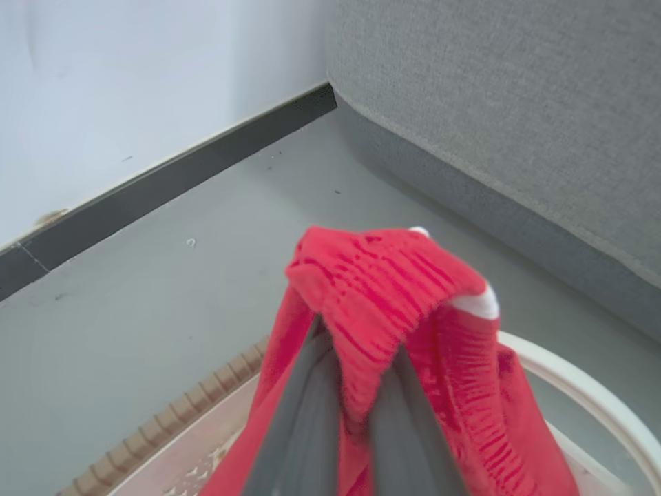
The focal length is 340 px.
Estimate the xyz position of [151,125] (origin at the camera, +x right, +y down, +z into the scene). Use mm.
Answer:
(-174, -119, 333)

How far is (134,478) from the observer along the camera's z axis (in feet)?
0.426

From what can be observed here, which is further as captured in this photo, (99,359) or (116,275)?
(116,275)

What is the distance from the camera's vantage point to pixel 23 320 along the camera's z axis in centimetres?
30.0

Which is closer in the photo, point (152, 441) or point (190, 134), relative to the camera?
point (152, 441)

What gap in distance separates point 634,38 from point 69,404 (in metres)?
0.442

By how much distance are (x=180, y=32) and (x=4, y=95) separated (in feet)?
0.462

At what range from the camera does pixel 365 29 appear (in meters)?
0.271

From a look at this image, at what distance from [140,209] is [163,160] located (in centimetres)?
5.8

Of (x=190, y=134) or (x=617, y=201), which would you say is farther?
(x=190, y=134)

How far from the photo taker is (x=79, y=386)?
27.2 centimetres

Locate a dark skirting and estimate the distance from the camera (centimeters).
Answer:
(158, 186), 37.5 centimeters

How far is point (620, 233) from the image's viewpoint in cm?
21.2

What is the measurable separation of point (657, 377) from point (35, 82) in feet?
1.981

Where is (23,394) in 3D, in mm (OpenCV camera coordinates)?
(-236, 112, 265)

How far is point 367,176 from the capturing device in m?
0.439

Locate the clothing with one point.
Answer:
(386, 289)

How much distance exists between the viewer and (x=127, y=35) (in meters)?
0.270

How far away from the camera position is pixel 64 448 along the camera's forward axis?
0.807 feet
